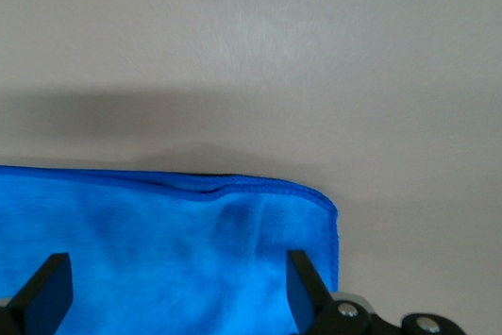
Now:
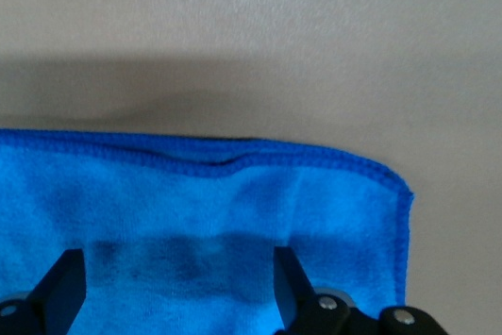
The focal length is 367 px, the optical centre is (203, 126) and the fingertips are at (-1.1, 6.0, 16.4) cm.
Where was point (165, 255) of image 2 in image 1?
[172, 256]
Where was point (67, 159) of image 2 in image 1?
[105, 189]
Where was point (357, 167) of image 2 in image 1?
[301, 193]
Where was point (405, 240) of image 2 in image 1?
[335, 243]
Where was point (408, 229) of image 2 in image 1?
[337, 236]
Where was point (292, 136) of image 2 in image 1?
[258, 172]
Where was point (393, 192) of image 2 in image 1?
[325, 210]
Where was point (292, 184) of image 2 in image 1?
[258, 205]
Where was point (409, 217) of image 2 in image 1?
[337, 227]
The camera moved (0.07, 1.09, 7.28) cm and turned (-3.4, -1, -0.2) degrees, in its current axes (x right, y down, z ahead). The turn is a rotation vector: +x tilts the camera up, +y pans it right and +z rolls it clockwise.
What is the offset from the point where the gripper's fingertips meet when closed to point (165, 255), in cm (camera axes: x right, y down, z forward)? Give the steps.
Match in image 1: (172, 256)
Lens distortion: small
Corrected for the turn = (172, 256) rotated by (3.4, 1, 0.2) degrees = (179, 232)
Parallax in y = 232 - 255 = -23 px
Pixels from centre = 232 - 126 = 106 px
Depth = (focal length * move down - pixels from centre * move ahead) / parallax = (367 * 1.09 - 106 * 7.28) / (-23) = (400.03 - 771.68) / (-23) = -371.65 / (-23) = 16.2 cm
Right of the camera = (x - centre x) * depth / focal length = (165 - 203) * 16.2 / 367 = -1.7 cm
Down from the camera = (y - centre y) * depth / focal length = (255 - 126) * 16.2 / 367 = 5.7 cm
Offset = (right, down, depth) - fingertips = (-1.7, 5.7, 16.2) - (-1.1, 6.0, 16.4) = (-0.6, -0.3, -0.2) cm
If I closed now, would that point be between the fingertips? yes
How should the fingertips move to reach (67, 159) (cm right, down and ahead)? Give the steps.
Match in image 1: (105, 189)
Lens distortion: small
Corrected for the turn = (105, 189) rotated by (3.4, 1, 0.2) degrees = (112, 166)
Parallax in x = 112 - 67 = 45 px
Pixels from centre = 112 - 203 = -91 px
Depth = (focal length * move right - pixels from centre * move ahead) / parallax = (367 * 0.07 - (-91) * 7.28) / 45 = (25.69 - (-662.48)) / 45 = 688.17 / 45 = 15.3 cm
Right of the camera = (x - centre x) * depth / focal length = (67 - 203) * 15.3 / 367 = -5.7 cm
Down from the camera = (y - centre y) * depth / focal length = (159 - 126) * 15.3 / 367 = 1.4 cm
Offset = (right, down, depth) - fingertips = (-5.7, 1.4, 15.3) - (-1.1, 6.0, 16.4) = (-4.6, -4.6, -1.1) cm
If I closed now, would that point be between the fingertips? no
